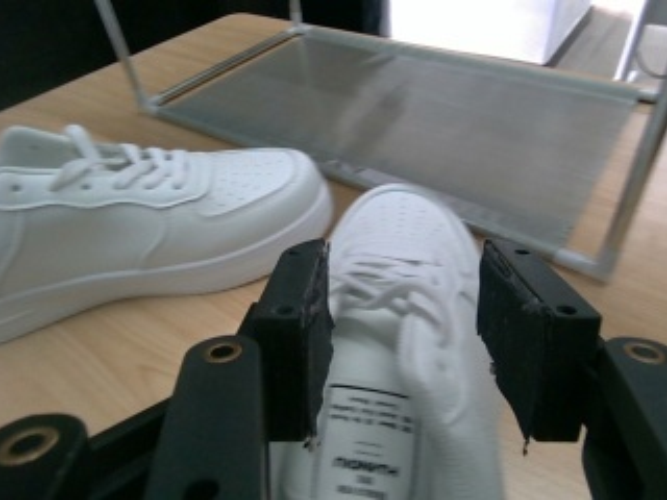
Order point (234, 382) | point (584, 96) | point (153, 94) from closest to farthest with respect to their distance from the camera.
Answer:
point (234, 382) → point (584, 96) → point (153, 94)

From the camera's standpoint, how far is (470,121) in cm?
42.3

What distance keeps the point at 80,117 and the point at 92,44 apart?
3.236 feet

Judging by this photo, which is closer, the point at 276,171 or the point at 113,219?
the point at 113,219

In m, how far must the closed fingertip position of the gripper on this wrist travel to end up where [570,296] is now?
0.044

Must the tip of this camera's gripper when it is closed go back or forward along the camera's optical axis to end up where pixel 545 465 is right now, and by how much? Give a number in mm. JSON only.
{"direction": "forward", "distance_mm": 96}

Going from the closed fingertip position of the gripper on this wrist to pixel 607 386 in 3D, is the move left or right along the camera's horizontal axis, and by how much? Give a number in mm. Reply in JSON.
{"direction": "right", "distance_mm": 23}

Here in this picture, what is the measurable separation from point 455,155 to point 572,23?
197.6 centimetres

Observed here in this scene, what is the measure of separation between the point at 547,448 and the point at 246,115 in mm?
406

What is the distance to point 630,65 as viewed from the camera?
5.142 ft

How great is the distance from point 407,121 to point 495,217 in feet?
0.510

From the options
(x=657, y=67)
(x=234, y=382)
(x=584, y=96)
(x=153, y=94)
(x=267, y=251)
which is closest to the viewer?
(x=234, y=382)

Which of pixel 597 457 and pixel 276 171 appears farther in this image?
pixel 276 171

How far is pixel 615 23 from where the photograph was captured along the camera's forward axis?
2.075m

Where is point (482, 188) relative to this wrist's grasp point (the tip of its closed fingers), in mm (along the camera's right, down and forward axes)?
(102, -55, 241)

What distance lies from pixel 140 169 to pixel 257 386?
0.830ft

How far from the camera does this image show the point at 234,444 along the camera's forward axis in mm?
52

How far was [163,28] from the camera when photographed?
4.812ft

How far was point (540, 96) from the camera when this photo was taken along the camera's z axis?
441 millimetres

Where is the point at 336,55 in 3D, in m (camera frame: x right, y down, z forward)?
(0.005, -0.243, 0.564)

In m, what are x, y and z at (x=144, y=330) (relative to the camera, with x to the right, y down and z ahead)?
(-0.119, 0.051, 0.297)

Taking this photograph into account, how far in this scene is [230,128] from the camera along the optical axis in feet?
1.522

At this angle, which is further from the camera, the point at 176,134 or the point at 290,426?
the point at 176,134

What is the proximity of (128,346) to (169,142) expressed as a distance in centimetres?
24.2

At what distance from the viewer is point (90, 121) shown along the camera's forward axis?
51.3 cm

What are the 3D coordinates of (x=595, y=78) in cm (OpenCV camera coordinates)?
(27.3, -18.0, 45.2)

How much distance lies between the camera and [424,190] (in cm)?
35.8
